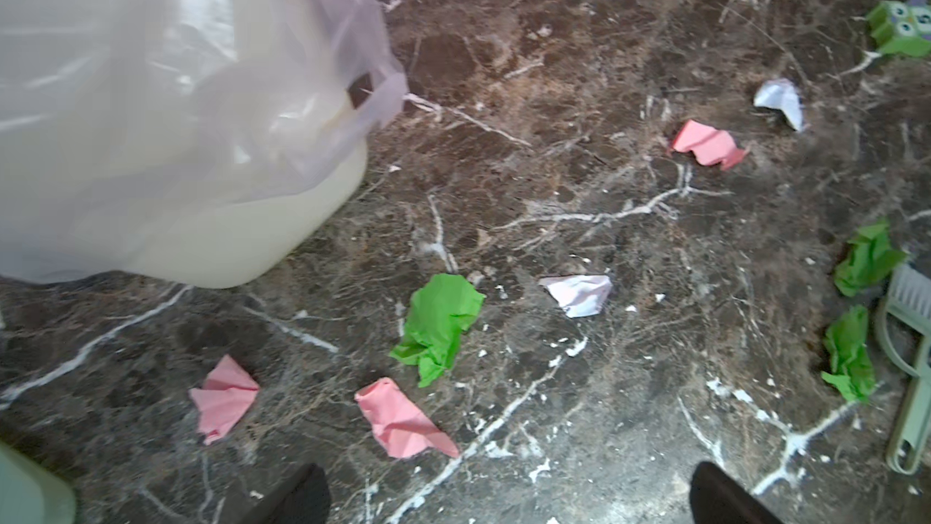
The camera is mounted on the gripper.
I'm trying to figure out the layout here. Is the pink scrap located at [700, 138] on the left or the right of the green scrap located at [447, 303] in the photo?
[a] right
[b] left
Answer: a
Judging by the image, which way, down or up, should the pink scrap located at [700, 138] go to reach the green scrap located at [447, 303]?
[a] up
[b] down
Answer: b
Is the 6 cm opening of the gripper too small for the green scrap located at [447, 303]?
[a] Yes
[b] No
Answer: b
